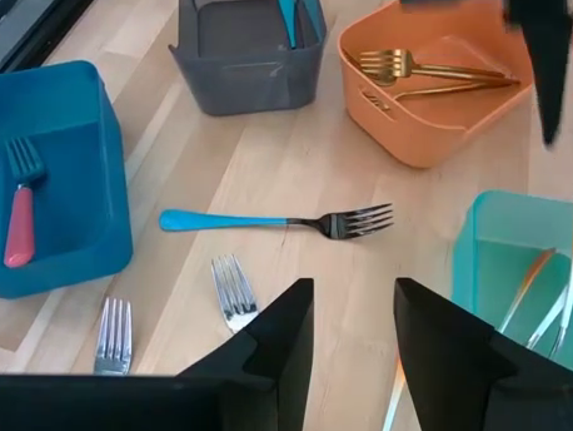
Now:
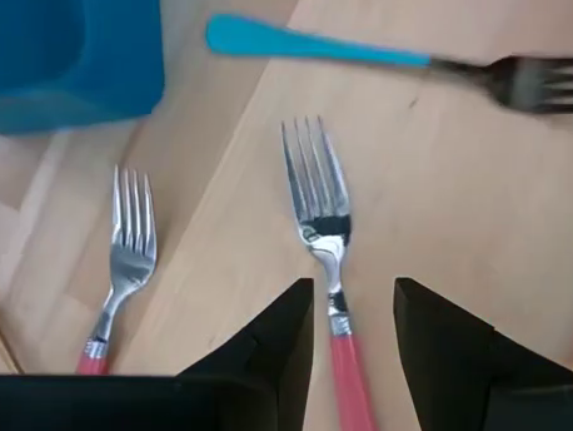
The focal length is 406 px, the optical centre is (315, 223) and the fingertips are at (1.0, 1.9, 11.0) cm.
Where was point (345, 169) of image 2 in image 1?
[251, 281]
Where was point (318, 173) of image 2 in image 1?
[235, 284]
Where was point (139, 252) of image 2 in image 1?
[118, 360]
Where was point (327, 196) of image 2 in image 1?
[241, 295]
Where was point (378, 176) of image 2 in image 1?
[270, 284]
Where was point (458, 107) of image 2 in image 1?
[307, 241]
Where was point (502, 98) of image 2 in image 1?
[327, 234]
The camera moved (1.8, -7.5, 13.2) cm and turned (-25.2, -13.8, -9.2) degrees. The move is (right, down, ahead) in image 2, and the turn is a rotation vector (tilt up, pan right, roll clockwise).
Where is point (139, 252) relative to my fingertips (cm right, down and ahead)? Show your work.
Match in image 1: (118, 360)
Lens distortion: small
With the camera's turn undone = (118, 360) rotated by (25.2, 13.8, 9.2) degrees = (230, 151)
Disparity in y = 151 - 252 = -101 px
Pixels from centre = 151 - 223 = -72 px
Depth = (focal length * move down - pixels from centre * move ahead) / disparity = (406 * (-7.5) - (-72) * 13.2) / (-101) = (-3045 - (-950.4)) / (-101) = -2094.6 / (-101) = 20.7 cm
Right of the camera = (x - centre x) * depth / focal length = (139 - 315) * 20.7 / 406 = -9.0 cm
Down from the camera = (y - centre y) * depth / focal length = (252 - 223) * 20.7 / 406 = 1.5 cm
Offset = (right, down, depth) - fingertips = (-9.0, 1.5, 20.7) - (1.0, 1.9, 11.0) = (-10.0, -0.4, 9.7) cm
Between the fingers? no
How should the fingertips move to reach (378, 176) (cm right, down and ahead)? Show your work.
Match in image 1: (270, 284)
Lens distortion: small
With the camera's turn undone = (270, 284) rotated by (25.2, 13.8, 9.2) degrees = (375, 101)
Disparity in y = 101 - 176 = -75 px
Pixels from centre = 101 - 223 = -122 px
Depth = (focal length * move down - pixels from centre * move ahead) / disparity = (406 * (-7.5) - (-122) * 13.2) / (-75) = (-3045 - (-1610.4)) / (-75) = -1434.6 / (-75) = 19.1 cm
Right of the camera = (x - centre x) * depth / focal length = (378 - 315) * 19.1 / 406 = 3.0 cm
Down from the camera = (y - centre y) * depth / focal length = (176 - 223) * 19.1 / 406 = -2.2 cm
Offset = (right, down, depth) - fingertips = (3.0, -2.2, 19.1) - (1.0, 1.9, 11.0) = (2.0, -4.1, 8.1) cm
Between the fingers? no
